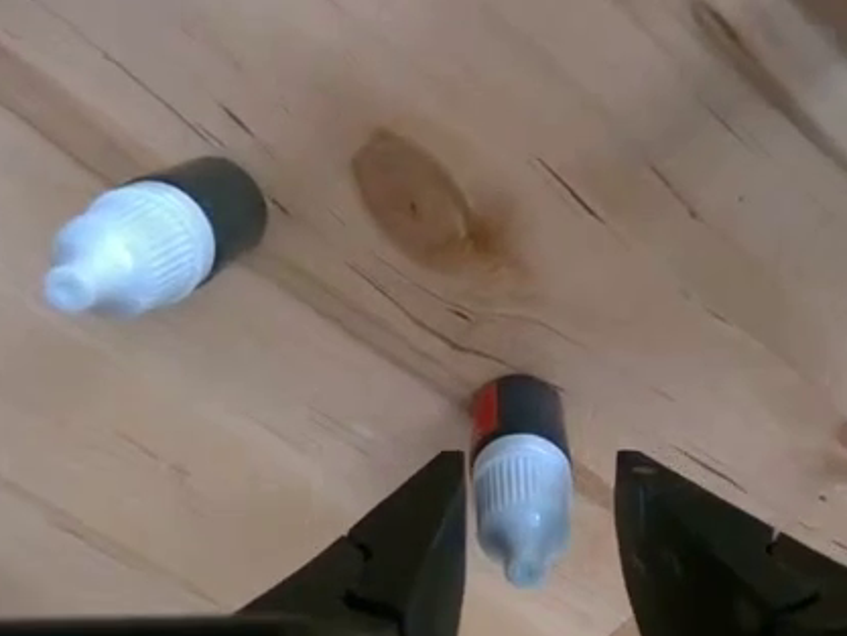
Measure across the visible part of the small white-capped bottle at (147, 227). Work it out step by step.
Real size ~ 1.9 cm
Edge pixels: (131, 181), (174, 302)
Size in pixels = sqrt((174 - 131)**2 + (302 - 181)**2) = 128 px
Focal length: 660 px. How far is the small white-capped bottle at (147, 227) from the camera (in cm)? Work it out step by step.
Distance = focal length * real size / size in pixels = 660 * 1.9 / 128 = 9.8 cm
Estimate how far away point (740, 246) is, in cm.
12.3
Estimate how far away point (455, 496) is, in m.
0.088
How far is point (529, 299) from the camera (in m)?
0.128
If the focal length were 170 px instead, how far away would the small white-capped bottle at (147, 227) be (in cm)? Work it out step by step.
Distance = focal length * real size / size in pixels = 170 * 1.9 / 128 = 2.5 cm
